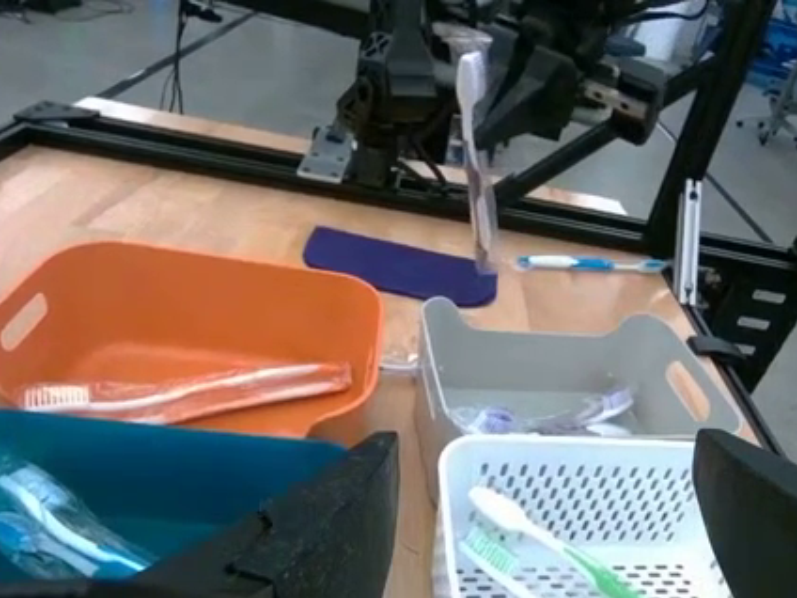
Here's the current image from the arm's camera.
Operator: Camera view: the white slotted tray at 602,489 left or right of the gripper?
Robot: Right.
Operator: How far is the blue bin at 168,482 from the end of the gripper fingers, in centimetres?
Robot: 26.7 centimetres.
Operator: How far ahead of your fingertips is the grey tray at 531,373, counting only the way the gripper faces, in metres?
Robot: 0.343 metres.
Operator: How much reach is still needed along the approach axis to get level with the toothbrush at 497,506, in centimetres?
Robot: 16.3 centimetres.
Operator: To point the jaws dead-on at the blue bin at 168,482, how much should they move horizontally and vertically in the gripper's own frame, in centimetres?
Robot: Left 17.3 centimetres and down 11.5 centimetres.
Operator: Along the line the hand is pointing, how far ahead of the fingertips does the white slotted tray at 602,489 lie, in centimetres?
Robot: 18.7 centimetres.
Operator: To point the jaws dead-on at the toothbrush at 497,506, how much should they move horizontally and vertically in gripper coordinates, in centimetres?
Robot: Left 0.6 centimetres and down 12.5 centimetres.
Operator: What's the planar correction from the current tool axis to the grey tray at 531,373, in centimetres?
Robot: Right 2.2 centimetres and down 12.7 centimetres.
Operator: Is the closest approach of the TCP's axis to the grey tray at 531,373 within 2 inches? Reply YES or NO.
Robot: NO.
